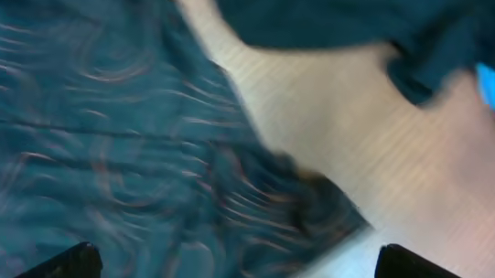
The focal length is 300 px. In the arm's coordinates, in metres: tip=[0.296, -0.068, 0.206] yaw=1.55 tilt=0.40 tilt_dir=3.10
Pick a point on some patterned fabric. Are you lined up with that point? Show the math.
Patterned fabric: pixel (107, 155)
Where the gripper would land: (237, 179)
Error right in the image ≈ -0.135 m
Error up in the image ≈ 0.025 m
Image right, in the arm's axes = (cos(yaw), sin(yaw)) = (cos(1.55), sin(1.55)) = (0.021, 1.000)
Image up, in the arm's axes = (-sin(yaw), cos(yaw)) = (-1.000, 0.021)
Move = error right × image right + error up × image up = -0.135 × (0.021, 1.000) + 0.025 × (-1.000, 0.021) = (-0.028, -0.134) m
Target = tip + move = (0.296, -0.068) + (-0.028, -0.134) = (0.268, -0.202) m
Length of the move = √((-0.028)² + (-0.134)²) = 0.137 m
Lined up (within 0.02 m)? 0.137 ≥ 0.02, so no
